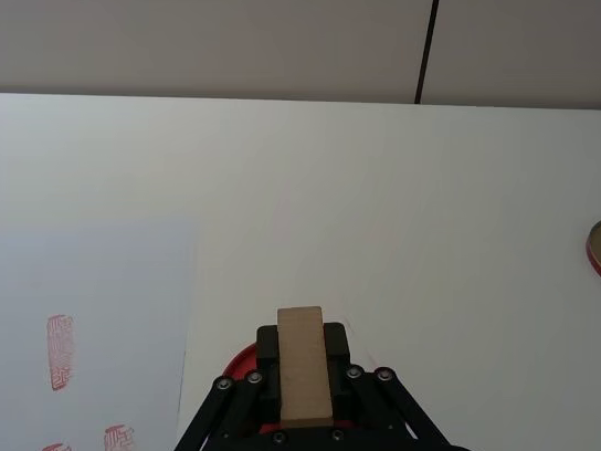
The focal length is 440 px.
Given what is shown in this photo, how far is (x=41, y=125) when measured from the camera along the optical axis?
345 millimetres

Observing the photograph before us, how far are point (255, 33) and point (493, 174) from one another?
0.672ft

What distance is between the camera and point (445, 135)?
0.330 meters

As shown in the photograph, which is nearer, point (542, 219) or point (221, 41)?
point (542, 219)

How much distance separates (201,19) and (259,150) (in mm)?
113

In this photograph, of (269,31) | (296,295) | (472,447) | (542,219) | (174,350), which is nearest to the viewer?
(472,447)

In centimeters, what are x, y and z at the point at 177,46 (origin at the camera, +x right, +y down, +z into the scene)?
(-9.9, -14.4, 34.7)

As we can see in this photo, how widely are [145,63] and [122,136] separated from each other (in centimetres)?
7.1

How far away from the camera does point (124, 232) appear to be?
269mm

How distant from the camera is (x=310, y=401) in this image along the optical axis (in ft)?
0.486

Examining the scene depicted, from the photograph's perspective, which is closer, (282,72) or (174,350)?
(174,350)

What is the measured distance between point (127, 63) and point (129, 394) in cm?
27.7

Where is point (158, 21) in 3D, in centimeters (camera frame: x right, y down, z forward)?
(-11.0, -15.9, 33.4)

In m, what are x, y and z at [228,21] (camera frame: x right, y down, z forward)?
(-0.055, -0.156, 0.330)

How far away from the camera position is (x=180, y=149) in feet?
1.061

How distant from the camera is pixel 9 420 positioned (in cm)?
18.8

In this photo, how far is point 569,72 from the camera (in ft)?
1.109

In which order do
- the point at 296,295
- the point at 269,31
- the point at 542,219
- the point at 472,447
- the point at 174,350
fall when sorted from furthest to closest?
1. the point at 269,31
2. the point at 542,219
3. the point at 296,295
4. the point at 174,350
5. the point at 472,447

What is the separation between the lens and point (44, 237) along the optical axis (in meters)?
0.267

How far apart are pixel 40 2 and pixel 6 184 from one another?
0.147 meters

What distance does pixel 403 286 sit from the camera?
0.786ft

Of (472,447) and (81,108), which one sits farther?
(81,108)
